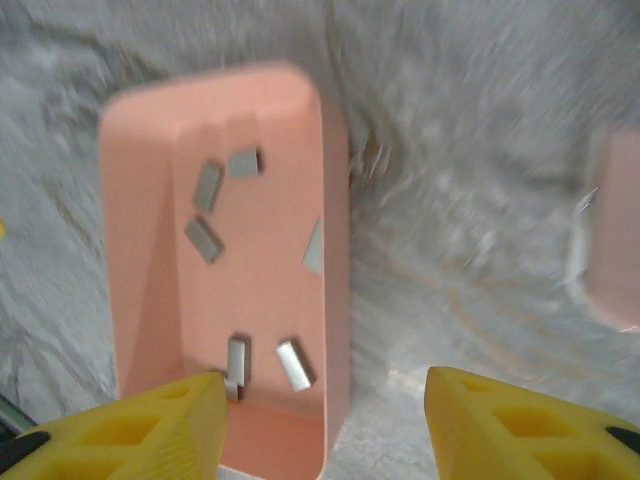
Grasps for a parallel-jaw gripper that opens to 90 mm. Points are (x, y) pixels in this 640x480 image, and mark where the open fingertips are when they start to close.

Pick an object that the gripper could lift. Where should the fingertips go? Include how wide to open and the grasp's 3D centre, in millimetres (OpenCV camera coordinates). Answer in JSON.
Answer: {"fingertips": [[247, 139], [250, 190]], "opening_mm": 28, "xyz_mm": [-39, -41, 214]}

